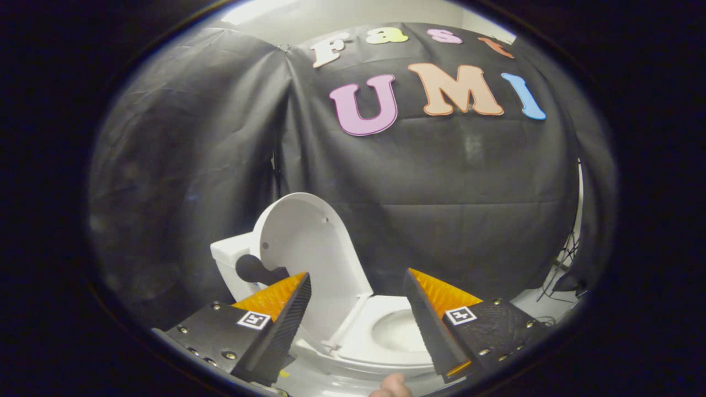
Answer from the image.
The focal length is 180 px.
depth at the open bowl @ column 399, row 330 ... 34.4 centimetres.
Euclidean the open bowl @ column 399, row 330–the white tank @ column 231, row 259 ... 42.0 centimetres.
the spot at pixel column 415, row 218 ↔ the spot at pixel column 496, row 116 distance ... 60.6 centimetres.
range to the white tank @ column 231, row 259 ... 22.8 centimetres.
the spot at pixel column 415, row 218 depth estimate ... 66.8 centimetres.
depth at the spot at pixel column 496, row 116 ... 47.4 centimetres.
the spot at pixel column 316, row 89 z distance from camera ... 76.8 centimetres.
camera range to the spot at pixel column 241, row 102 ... 54.2 centimetres.
